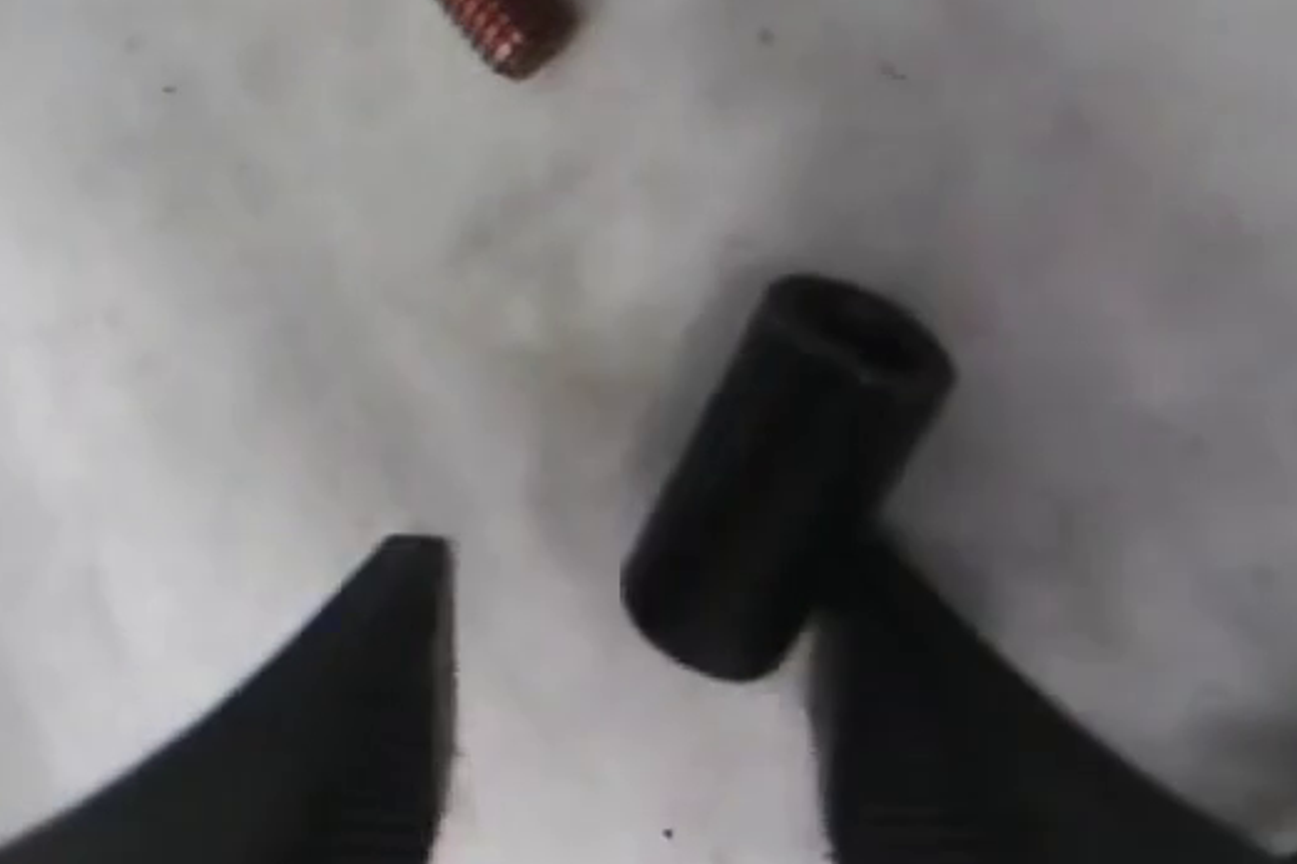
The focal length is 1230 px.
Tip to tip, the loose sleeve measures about 4 cm.
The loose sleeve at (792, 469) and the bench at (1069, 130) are 3 cm apart.
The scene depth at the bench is 10 cm.
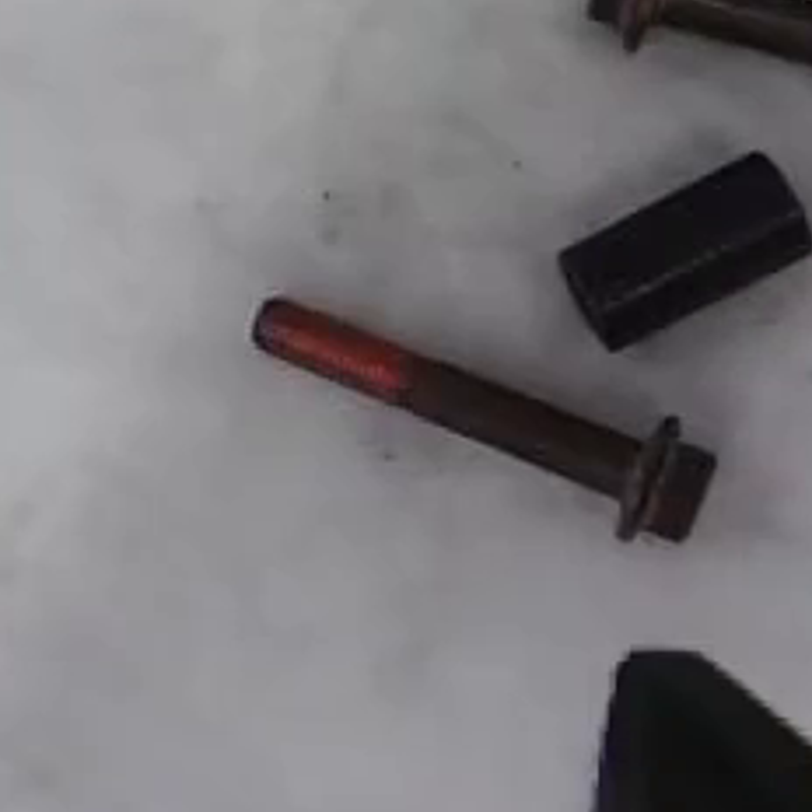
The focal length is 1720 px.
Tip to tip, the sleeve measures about 4 cm.
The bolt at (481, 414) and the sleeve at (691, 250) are 4 cm apart.
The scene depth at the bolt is 27 cm.
